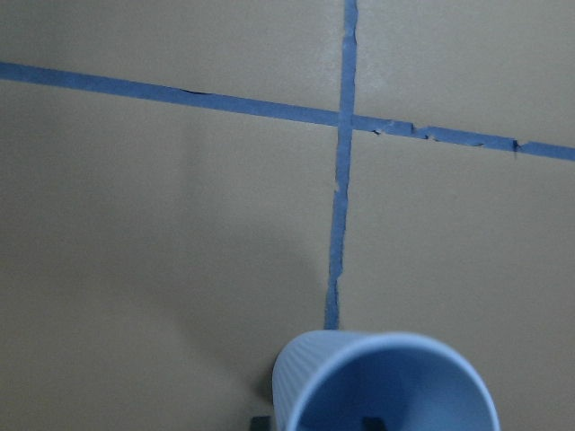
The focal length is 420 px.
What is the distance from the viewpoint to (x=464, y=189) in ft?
0.93

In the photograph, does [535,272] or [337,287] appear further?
[535,272]

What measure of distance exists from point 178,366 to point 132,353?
26 millimetres

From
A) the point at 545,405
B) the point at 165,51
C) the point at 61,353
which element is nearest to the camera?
the point at 61,353

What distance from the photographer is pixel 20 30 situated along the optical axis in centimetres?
23.6

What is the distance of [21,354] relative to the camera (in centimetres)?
22.1

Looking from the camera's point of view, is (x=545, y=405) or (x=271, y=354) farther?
(x=545, y=405)

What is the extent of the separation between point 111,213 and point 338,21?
0.19 m

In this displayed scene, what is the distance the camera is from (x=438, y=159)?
280mm

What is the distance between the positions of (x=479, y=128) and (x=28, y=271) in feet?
0.96

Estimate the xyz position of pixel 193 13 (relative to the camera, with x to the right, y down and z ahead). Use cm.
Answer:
(-5.8, -12.6, 25.7)

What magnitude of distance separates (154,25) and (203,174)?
0.10 m

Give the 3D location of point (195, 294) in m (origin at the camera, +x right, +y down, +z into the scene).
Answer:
(-0.053, 0.044, 0.241)

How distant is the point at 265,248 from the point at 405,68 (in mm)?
154

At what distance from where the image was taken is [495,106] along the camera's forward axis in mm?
293

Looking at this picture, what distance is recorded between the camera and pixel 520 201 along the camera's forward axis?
29.0cm

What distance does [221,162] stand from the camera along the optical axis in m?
0.25

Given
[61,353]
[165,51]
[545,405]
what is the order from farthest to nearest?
[545,405] → [165,51] → [61,353]

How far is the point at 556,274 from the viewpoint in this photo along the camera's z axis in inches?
11.43

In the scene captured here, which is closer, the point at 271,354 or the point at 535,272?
the point at 271,354

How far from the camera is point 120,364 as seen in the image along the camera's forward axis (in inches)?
9.05

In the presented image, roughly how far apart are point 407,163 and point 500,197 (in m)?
0.07

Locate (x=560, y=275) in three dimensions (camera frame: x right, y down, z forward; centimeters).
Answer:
(19.0, 4.0, 29.1)
